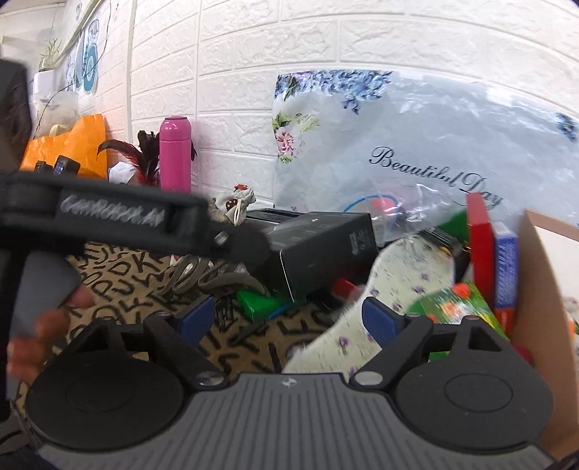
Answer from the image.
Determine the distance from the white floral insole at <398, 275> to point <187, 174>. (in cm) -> 42.3 centimeters.
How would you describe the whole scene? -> Many small items are crowded together on a brown and black leopard-print cloth, against a white brick-patterned wall. A floral-printed pillow or bag stands at the back, and an orange bag and a pink bottle are on the left. Black gripper parts fill much of the foreground, and part of a person's hand shows at the left edge.
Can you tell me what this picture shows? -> A black gripper reaches over a cluttered surface covered with a leopard-print cloth, with a white brick-patterned wall behind it.
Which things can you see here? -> I can see a black box, a pink bottle, a red box, an orange bag, a cardboard box, a white flower-patterned piece and some clear plastic.
